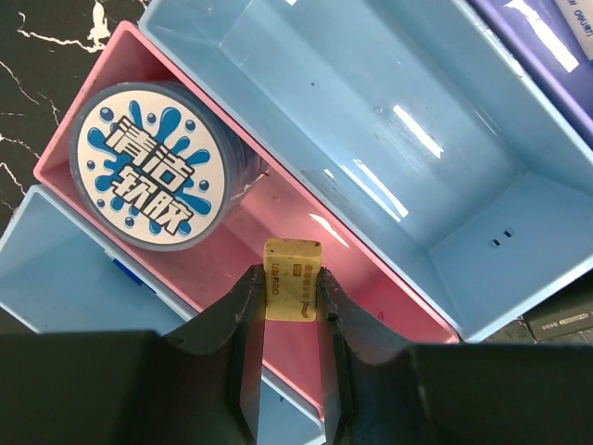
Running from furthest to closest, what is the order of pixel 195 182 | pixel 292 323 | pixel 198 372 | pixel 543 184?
pixel 292 323 > pixel 543 184 > pixel 195 182 > pixel 198 372

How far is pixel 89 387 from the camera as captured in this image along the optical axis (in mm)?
31

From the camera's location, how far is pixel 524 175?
18.1 centimetres

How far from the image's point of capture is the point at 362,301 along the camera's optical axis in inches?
8.36

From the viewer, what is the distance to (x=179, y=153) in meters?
0.13

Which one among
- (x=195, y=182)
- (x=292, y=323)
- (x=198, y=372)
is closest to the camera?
(x=198, y=372)

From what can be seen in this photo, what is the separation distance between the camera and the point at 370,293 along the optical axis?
0.695 ft

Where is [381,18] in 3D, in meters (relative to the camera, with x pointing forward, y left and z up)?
(0.166, -0.039, 0.097)

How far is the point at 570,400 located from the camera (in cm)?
3.0

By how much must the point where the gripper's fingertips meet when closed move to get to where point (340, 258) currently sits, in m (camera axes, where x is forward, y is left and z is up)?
(0.064, -0.027, 0.000)

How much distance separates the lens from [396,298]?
0.613 feet

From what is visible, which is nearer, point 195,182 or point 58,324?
point 195,182

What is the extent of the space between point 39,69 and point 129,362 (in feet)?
0.77

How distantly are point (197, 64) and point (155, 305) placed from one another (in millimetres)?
159

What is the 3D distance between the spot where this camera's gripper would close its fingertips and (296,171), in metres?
0.04

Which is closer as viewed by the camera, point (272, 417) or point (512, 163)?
point (512, 163)

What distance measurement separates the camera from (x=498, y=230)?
6.66 inches

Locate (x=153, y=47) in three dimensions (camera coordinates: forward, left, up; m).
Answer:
(0.118, 0.048, 0.059)

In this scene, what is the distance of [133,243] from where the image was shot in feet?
0.48

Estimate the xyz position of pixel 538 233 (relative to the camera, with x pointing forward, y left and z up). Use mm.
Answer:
(148, -100, -3)

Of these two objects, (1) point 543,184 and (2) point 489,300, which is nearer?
(2) point 489,300

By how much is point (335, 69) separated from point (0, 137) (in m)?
0.21

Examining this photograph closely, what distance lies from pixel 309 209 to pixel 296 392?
95 millimetres

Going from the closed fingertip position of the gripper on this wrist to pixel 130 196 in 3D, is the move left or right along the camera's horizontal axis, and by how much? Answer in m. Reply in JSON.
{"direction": "left", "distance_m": 0.063}

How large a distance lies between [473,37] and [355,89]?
7.1 cm

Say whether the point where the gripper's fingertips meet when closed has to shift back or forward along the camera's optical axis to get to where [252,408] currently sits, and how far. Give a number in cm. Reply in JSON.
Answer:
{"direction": "back", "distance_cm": 6.4}

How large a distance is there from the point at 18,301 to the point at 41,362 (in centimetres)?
18.6
